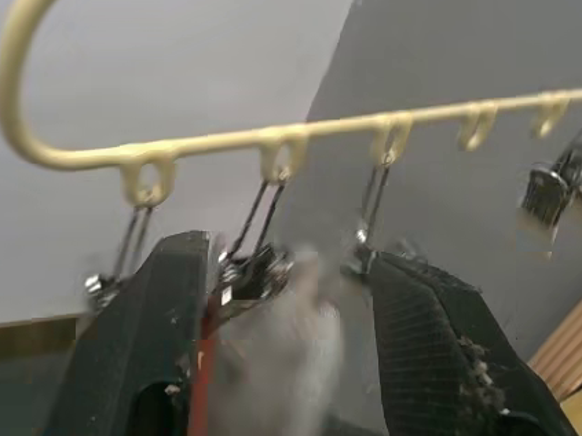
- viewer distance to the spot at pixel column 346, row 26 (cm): 93.3
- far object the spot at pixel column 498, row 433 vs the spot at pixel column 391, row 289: spot at pixel column 391, row 289
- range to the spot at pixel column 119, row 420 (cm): 5.6
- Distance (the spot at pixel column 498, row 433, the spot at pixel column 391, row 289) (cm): 3.4
